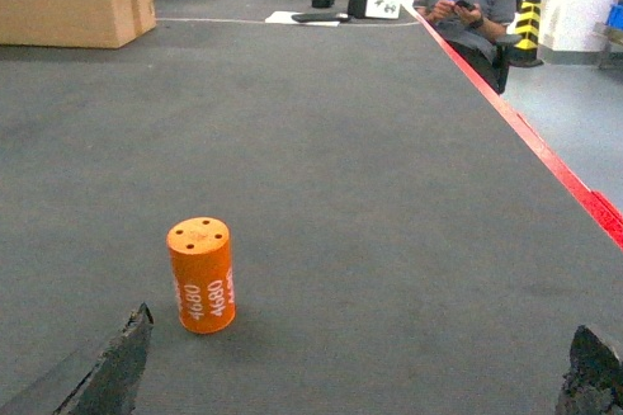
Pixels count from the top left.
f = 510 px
How wide is the orange cap where the fingers would close on it (cm)? Answer in JSON.
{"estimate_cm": 4.3}

Need to know how long the orange cap is before moving on. [cm] Answer in JSON.
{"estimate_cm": 9.2}

Range to the orange cap (cm)? Answer in JSON.
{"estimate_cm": 36.7}

